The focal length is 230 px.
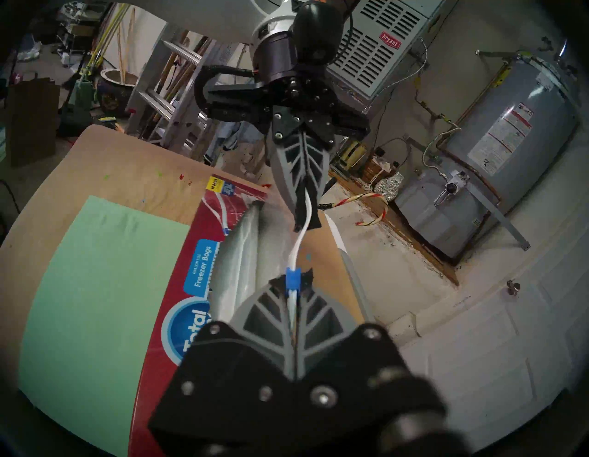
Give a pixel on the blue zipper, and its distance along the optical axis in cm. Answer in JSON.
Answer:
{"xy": [293, 279], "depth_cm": 11.6}

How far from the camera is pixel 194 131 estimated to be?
1218 mm

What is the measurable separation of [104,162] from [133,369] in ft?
0.833

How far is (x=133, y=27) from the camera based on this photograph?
4.651ft

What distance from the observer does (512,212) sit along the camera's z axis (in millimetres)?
1202

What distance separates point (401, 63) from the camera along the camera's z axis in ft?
3.333

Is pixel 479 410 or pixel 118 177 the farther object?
pixel 479 410

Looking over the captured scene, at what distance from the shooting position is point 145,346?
6.75 inches

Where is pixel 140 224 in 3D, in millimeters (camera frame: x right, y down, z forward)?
(-173, 0, 241)

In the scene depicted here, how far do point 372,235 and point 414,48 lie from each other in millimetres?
1051

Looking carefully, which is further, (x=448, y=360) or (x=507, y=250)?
(x=507, y=250)

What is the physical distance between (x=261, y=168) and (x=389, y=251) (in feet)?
3.180

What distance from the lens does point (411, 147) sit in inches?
62.76

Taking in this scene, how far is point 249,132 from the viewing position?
1.151 meters

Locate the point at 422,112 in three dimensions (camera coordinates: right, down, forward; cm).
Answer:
(99.1, -84.2, 155.8)

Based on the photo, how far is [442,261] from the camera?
1376 mm

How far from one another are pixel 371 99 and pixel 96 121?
1813 mm

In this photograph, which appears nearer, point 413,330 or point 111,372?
point 111,372
